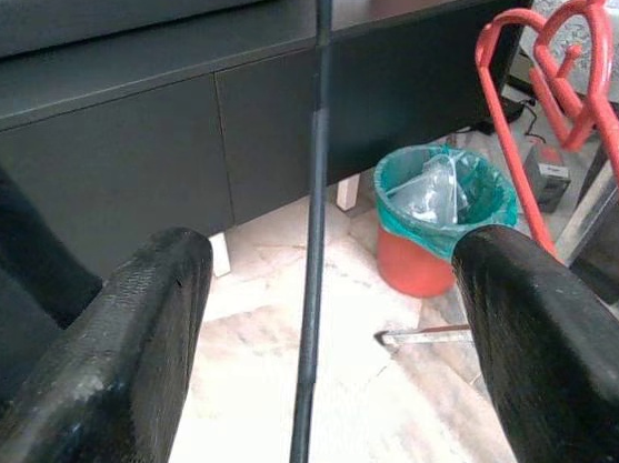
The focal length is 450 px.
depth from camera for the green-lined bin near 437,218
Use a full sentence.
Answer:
The camera sees the green-lined bin near 437,218 at a depth of 0.945m.
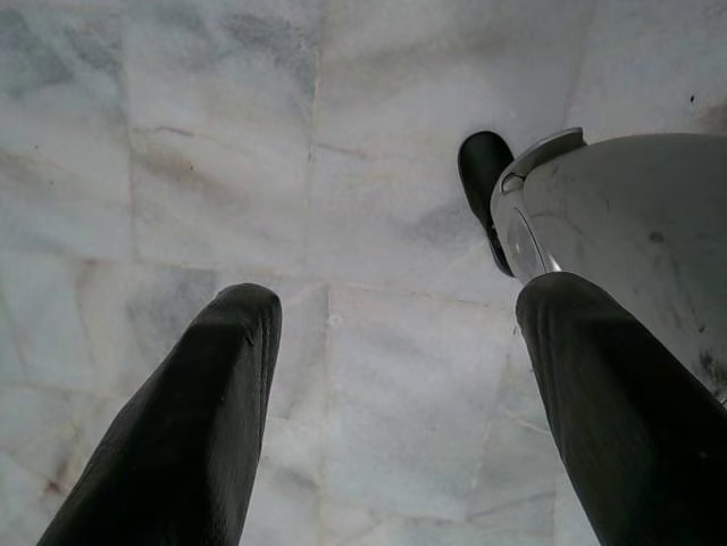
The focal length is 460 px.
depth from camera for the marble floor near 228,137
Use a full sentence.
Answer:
The camera sees the marble floor near 228,137 at a depth of 0.645m.
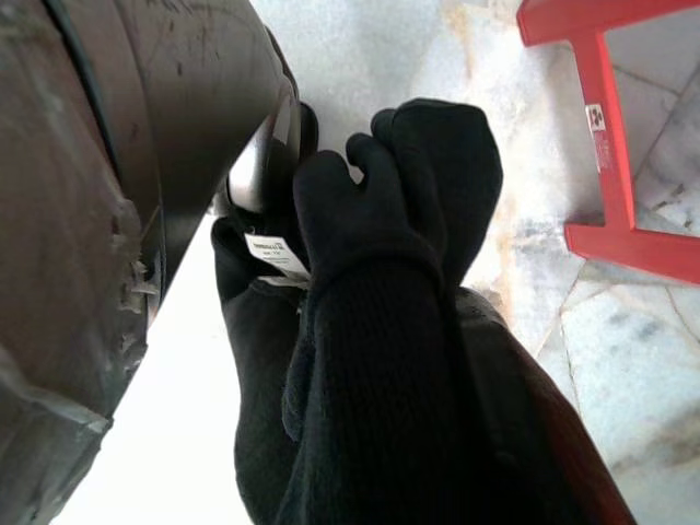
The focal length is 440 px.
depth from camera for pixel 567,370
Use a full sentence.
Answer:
The camera sees pixel 567,370 at a depth of 0.701m.
